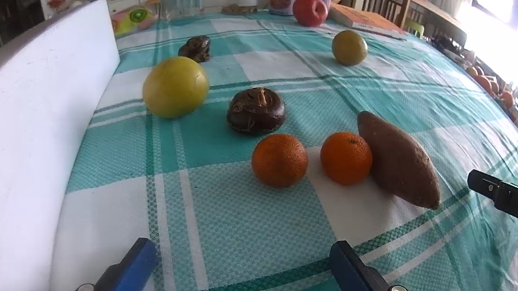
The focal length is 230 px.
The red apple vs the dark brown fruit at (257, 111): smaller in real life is the dark brown fruit.
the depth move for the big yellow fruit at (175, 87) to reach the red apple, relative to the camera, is farther
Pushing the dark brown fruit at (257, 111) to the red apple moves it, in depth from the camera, farther
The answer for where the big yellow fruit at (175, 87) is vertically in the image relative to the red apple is down.
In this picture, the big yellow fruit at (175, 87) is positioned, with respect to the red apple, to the left.
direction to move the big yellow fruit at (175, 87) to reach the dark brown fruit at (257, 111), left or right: right
